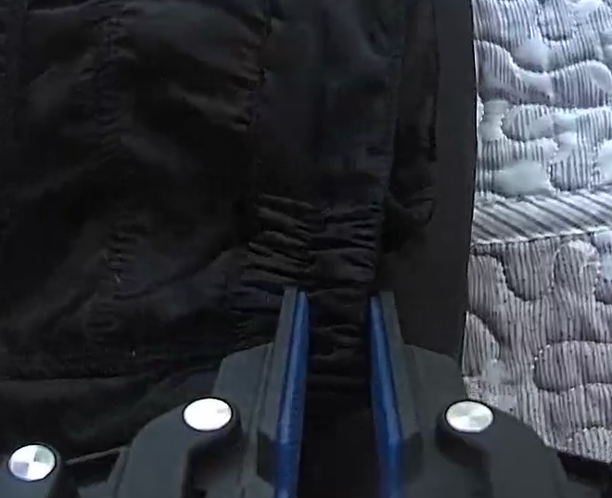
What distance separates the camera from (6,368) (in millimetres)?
166

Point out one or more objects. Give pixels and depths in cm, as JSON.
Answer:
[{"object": "gathered elastic waistband", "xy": [326, 249], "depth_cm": 14.6}]

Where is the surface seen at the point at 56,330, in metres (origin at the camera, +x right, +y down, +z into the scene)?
(-0.078, 0.027, 0.166)

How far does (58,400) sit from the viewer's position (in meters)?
0.159

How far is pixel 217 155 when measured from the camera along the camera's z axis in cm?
15.7

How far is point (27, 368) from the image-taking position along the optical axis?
165mm

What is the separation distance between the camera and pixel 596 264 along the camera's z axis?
174 millimetres

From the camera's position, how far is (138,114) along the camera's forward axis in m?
0.160

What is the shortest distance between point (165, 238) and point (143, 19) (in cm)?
6.5

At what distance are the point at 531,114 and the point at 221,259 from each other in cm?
12.6

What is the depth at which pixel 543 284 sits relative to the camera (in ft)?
0.585

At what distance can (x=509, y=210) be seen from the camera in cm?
19.0

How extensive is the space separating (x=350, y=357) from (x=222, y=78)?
83 millimetres

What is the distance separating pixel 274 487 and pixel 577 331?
135 millimetres

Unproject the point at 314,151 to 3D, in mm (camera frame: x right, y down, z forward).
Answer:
(2, -26, 149)

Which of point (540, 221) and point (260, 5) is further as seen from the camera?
point (540, 221)

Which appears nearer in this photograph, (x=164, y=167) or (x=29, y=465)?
(x=29, y=465)

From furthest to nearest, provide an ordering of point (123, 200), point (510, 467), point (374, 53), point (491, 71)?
point (491, 71), point (123, 200), point (374, 53), point (510, 467)
